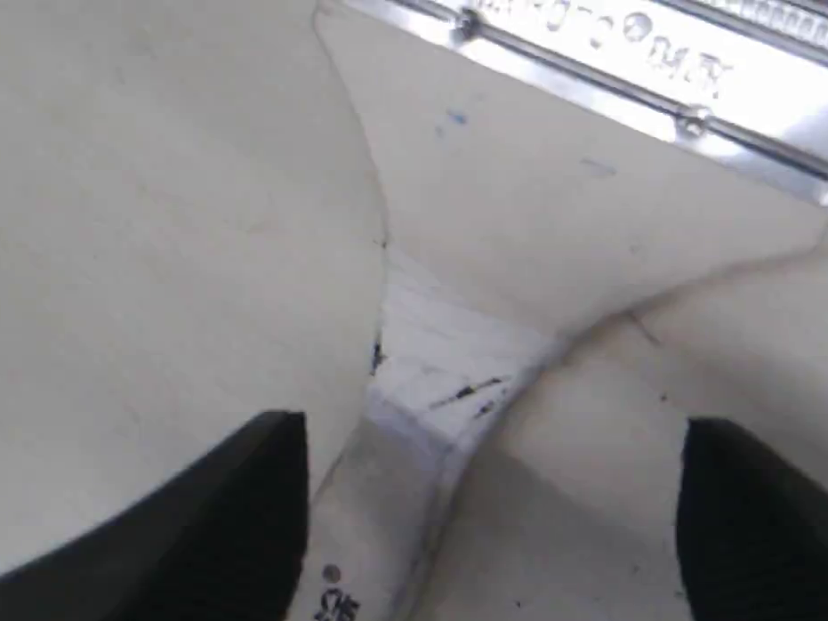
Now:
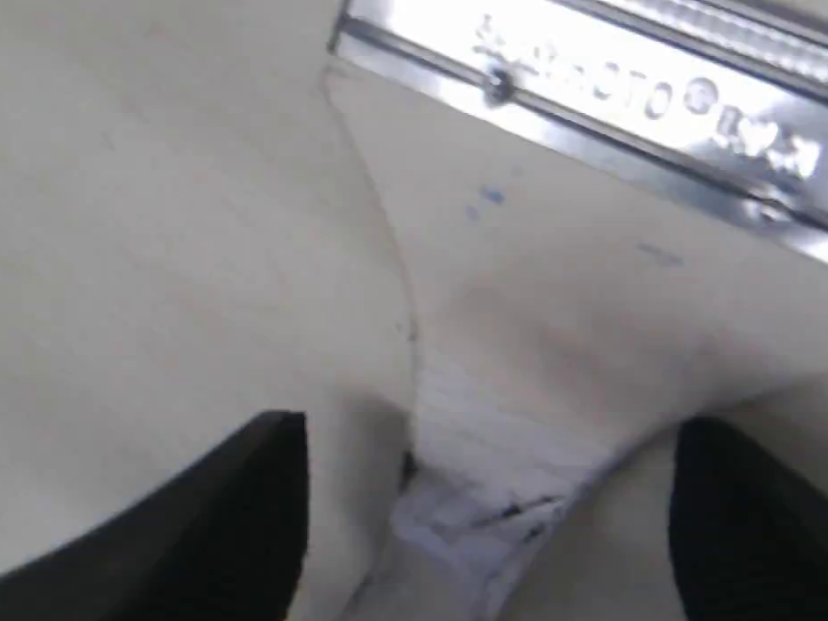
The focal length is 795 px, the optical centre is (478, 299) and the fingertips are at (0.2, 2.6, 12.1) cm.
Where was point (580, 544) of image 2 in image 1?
[523, 421]
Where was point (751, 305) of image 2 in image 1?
[674, 209]
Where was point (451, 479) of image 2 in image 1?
[414, 366]
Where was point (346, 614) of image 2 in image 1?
[323, 487]
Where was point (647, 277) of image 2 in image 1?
[586, 188]
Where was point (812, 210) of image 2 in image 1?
[727, 125]
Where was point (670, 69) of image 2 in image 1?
[612, 6]
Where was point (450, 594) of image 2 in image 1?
[411, 467]
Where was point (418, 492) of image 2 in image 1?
[385, 378]
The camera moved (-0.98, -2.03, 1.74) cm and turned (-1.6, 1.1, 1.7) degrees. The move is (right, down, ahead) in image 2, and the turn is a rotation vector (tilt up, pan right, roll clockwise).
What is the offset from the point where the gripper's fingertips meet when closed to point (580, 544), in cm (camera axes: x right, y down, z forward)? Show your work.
Match in image 1: (523, 421)
Lens distortion: small
Without the rotation = (523, 421) rotated by (1.6, -1.1, -1.7) degrees = (511, 397)
Disparity in y = 397 − 544 = -147 px
Pixels from centre = 397 − 299 = 98 px
Depth = (focal length × move down − pixels from centre × move ahead) / disparity = (795 × (-2.03) − 98 × 1.74) / (-147) = (-1613.85 − 170.52) / (-147) = -1784.37 / (-147) = 12.1 cm
Right of the camera = (x − centre x) × depth / focal length = (580 − 478) × 12.1 / 795 = 1.6 cm
Down from the camera = (y − centre y) × depth / focal length = (544 − 299) × 12.1 / 795 = 3.7 cm
Offset = (right, down, depth) − fingertips = (1.6, 3.7, 12.1) − (0.2, 2.6, 12.1) = (1.4, 1.1, 0.0) cm
Would closing now pinch that exact spot? yes
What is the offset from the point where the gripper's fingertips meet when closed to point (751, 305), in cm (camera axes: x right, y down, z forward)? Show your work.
Match in image 1: (674, 209)
Lens distortion: small
Without the rotation = (674, 209) rotated by (1.6, -1.1, -1.7) degrees = (655, 181)
Disparity in y = 181 − 305 = -124 px
Pixels from centre = 181 − 299 = -118 px
Depth = (focal length × move down − pixels from centre × move ahead) / disparity = (795 × (-2.03) − (-118) × 1.74) / (-124) = (-1613.85 − (-205.32)) / (-124) = -1408.53 / (-124) = 11.4 cm
Right of the camera = (x − centre x) × depth / focal length = (751 − 478) × 11.4 / 795 = 3.9 cm
Down from the camera = (y − centre y) × depth / focal length = (305 − 299) × 11.4 / 795 = 0.1 cm
Offset = (right, down, depth) − fingertips = (3.9, 0.1, 11.4) − (0.2, 2.6, 12.1) = (3.7, -2.5, -0.7) cm
Would closing now pinch that exact spot? no
